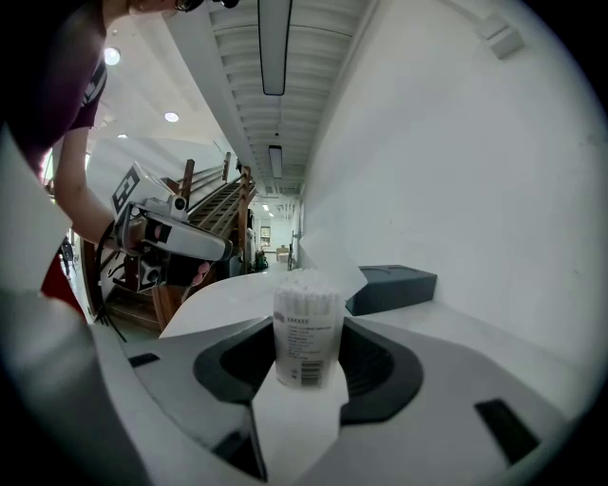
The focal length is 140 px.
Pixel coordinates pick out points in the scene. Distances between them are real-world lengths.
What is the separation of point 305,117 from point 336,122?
0.949 metres

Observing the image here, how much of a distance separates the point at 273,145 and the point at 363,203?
74.37 inches

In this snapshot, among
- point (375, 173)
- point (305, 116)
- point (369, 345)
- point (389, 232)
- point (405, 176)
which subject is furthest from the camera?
point (305, 116)

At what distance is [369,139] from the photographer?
571 mm

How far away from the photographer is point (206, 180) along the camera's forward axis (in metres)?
2.990

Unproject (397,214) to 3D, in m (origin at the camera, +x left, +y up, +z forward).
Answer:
(-0.312, 0.114, 0.438)

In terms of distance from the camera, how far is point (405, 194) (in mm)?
397

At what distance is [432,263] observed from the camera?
0.990ft

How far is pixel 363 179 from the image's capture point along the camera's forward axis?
25.85 inches

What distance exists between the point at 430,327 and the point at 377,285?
129 millimetres

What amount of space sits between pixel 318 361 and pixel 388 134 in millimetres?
708

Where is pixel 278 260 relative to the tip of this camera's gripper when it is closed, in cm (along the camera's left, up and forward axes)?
(74.5, -31.1, 371.8)

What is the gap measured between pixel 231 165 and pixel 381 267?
185.84 inches

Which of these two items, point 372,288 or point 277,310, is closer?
point 277,310

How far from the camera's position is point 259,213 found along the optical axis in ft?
12.094

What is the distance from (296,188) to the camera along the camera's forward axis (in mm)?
3630

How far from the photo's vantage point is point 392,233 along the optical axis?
465 millimetres

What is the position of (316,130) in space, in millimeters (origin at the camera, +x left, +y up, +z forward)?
(-154, 1767, 1817)

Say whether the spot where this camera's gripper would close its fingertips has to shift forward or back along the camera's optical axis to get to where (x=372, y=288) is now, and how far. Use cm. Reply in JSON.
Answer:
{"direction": "forward", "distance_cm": 15.1}

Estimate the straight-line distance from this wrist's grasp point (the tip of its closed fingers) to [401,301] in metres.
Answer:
0.280

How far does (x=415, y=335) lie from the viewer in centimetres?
6.1

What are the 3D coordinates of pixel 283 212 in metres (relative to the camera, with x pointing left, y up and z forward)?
(0.620, 0.944, 3.768)

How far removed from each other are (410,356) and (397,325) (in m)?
0.226

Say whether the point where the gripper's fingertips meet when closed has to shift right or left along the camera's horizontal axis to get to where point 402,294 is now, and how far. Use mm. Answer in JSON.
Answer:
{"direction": "right", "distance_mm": 215}

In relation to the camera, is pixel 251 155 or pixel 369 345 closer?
pixel 369 345

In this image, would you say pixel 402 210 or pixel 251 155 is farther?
pixel 251 155

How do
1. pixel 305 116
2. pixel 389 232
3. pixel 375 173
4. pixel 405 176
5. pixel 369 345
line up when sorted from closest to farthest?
pixel 369 345
pixel 405 176
pixel 389 232
pixel 375 173
pixel 305 116
